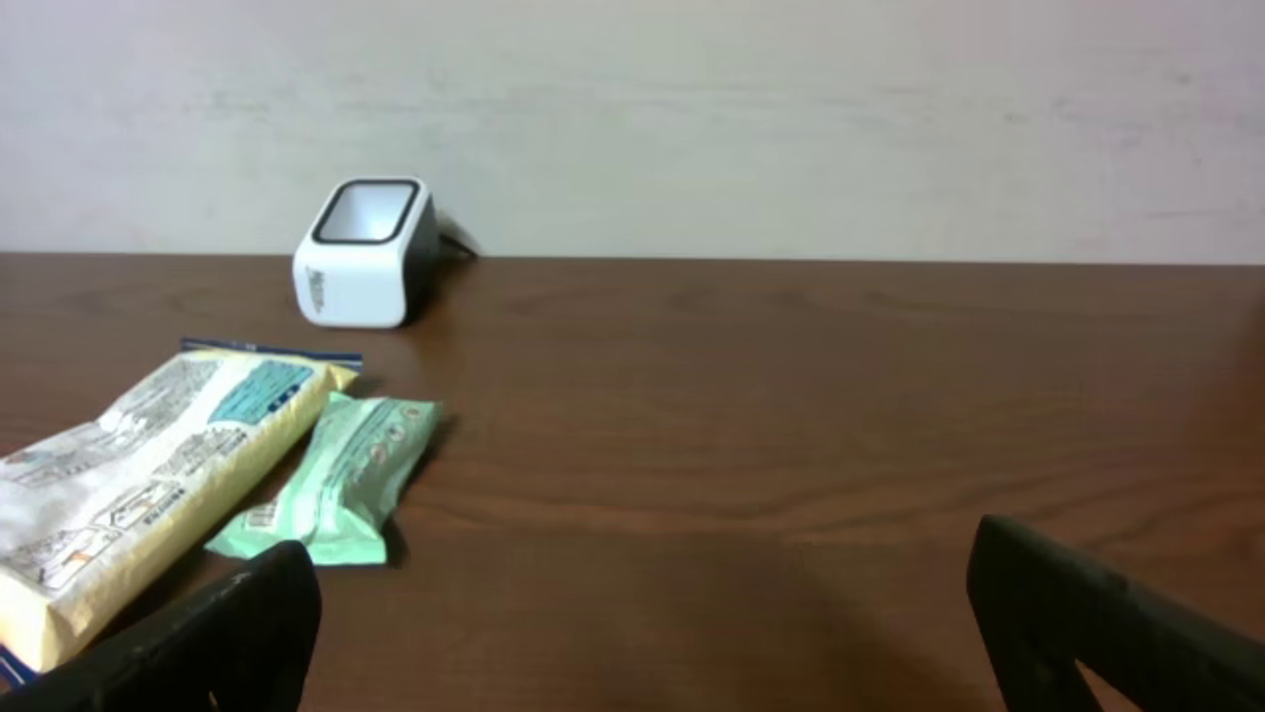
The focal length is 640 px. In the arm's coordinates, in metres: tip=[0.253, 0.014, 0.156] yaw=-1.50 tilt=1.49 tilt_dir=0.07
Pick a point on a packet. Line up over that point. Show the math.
Packet: at (115, 491)
Spot straight below the gripper: below the image
Gap right in the image: about -0.237 m
Gap up in the image: about 0.156 m
Image right, in the arm's axes = (cos(yaw), sin(yaw)) = (cos(-1.50), sin(-1.50)) = (0.071, -0.997)
Image up, in the arm's axes = (-sin(yaw), cos(yaw)) = (0.997, 0.071)
Move = gap right * image right + gap up * image up = -0.237 * (0.071, -0.997) + 0.156 * (0.997, 0.071) = (0.139, 0.247) m
Goal = tip + move = (0.253, 0.014) + (0.139, 0.247) = (0.392, 0.261) m
Length of the move = sqrt(0.139^2 + 0.247^2) = 0.283 m
Already lined up (within 0.02 m)? 0.283 >= 0.02, so no
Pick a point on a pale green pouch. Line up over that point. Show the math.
Pale green pouch: at (331, 507)
Spot straight below the gripper: below the image
Gap right in the image: about -0.134 m
Gap up in the image: about 0.148 m
Image right, in the arm's axes = (cos(yaw), sin(yaw)) = (cos(-1.50), sin(-1.50)) = (0.071, -0.997)
Image up, in the arm's axes = (-sin(yaw), cos(yaw)) = (0.997, 0.071)
Move = gap right * image right + gap up * image up = -0.134 * (0.071, -0.997) + 0.148 * (0.997, 0.071) = (0.138, 0.144) m
Goal = tip + move = (0.253, 0.014) + (0.138, 0.144) = (0.391, 0.158) m
Length of the move = sqrt(0.138^2 + 0.144^2) = 0.199 m
Already lined up (within 0.02 m)? 0.199 >= 0.02, so no
